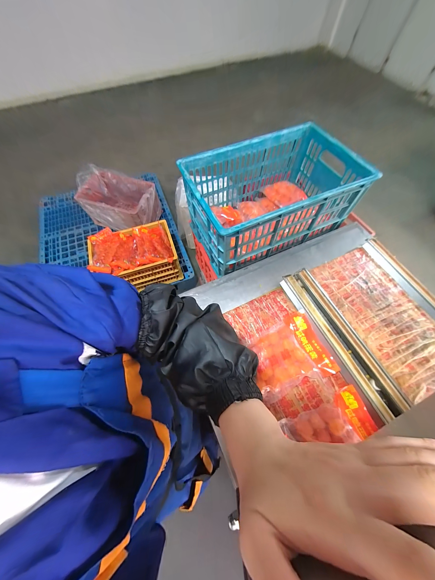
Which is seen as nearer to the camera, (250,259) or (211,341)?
(211,341)

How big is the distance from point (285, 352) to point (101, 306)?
375 mm

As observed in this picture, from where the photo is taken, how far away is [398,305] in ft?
1.62

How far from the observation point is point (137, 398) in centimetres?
24.4

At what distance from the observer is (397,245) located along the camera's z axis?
60.02 inches

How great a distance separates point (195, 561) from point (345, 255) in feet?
3.56

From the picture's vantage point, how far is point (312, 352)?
0.44 m

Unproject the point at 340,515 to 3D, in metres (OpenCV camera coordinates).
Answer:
(0.057, 0.104, 0.088)

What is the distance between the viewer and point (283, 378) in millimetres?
416

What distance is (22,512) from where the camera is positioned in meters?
0.13

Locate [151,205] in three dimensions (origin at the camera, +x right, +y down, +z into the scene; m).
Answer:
(-0.482, -0.611, 1.392)

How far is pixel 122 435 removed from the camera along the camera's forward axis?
0.18 m

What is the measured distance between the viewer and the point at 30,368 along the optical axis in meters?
0.15

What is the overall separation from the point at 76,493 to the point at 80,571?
0.184ft

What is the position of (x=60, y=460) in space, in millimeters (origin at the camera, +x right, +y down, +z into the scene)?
(-121, 132, 148)

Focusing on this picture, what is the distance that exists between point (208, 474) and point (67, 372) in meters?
0.41

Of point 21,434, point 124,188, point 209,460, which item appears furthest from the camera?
point 124,188

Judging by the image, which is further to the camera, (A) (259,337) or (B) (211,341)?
(A) (259,337)

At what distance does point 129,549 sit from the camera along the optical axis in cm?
21.7

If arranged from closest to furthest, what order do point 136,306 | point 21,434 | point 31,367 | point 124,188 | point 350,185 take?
point 21,434 < point 31,367 < point 136,306 < point 350,185 < point 124,188

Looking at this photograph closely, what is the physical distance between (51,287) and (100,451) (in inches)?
6.24

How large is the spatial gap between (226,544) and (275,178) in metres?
1.32

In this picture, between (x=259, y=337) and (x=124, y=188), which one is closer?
(x=259, y=337)
